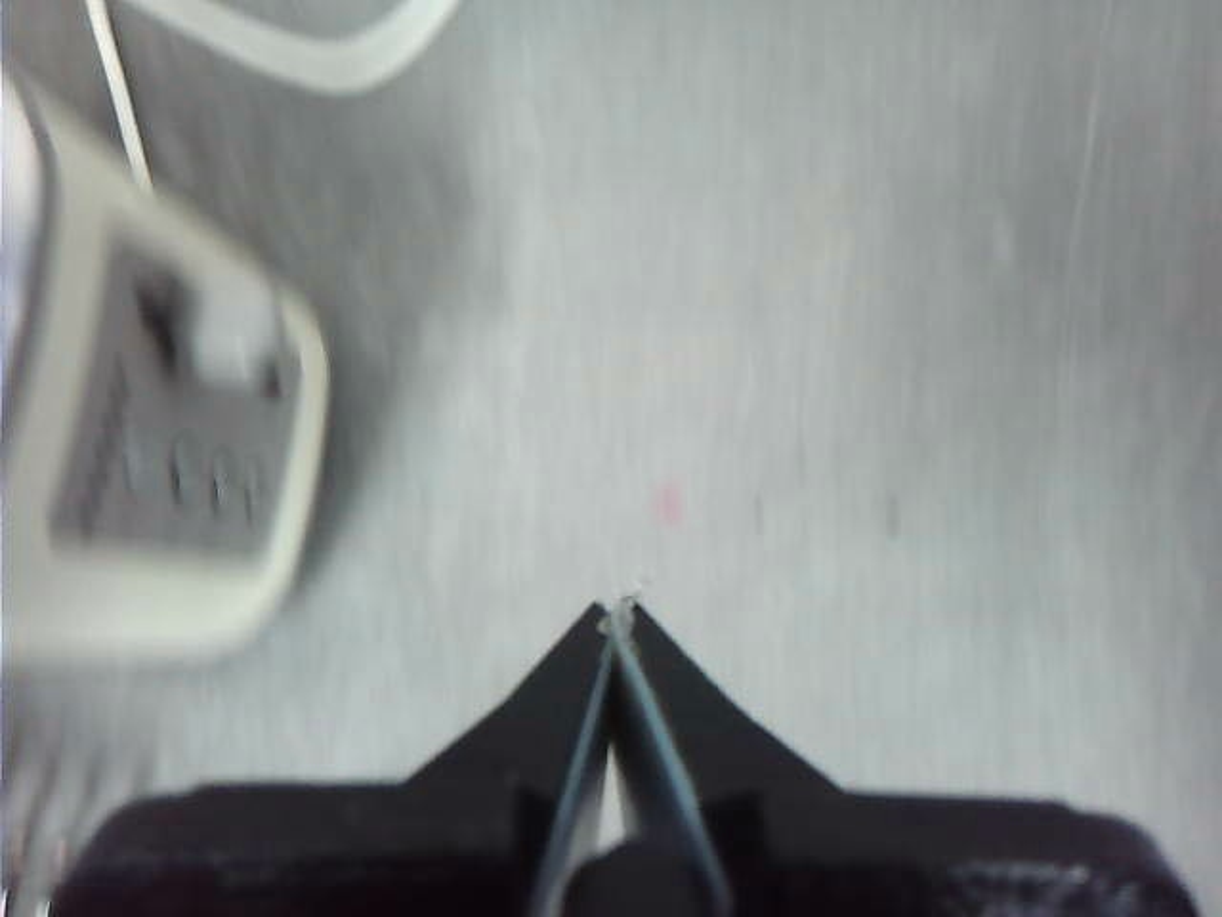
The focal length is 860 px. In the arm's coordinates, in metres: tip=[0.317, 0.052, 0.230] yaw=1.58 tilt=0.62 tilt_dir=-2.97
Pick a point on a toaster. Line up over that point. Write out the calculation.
Toaster: at (163, 402)
Where the gripper would land: (682, 651)
Gap right in the picture ≈ -0.142 m
Gap up in the picture ≈ 0.065 m
Picture right, in the arm's axes = (cos(yaw), sin(yaw)) = (cos(1.58), sin(1.58)) = (-0.009, 1.000)
Picture up, in the arm's axes = (-sin(yaw), cos(yaw)) = (-1.000, -0.009)
Move = gap right · picture right + gap up · picture up = -0.142 · (-0.009, 1.000) + 0.065 · (-1.000, -0.009) = (-0.064, -0.143) m
Goal = tip + move = (0.317, 0.052) + (-0.064, -0.143) = (0.253, -0.091) m
Distance to move = √((-0.064)² + (-0.143)²) = 0.157 m
Lined up before the move (within 0.02 m)? 0.157 ≥ 0.02, so no
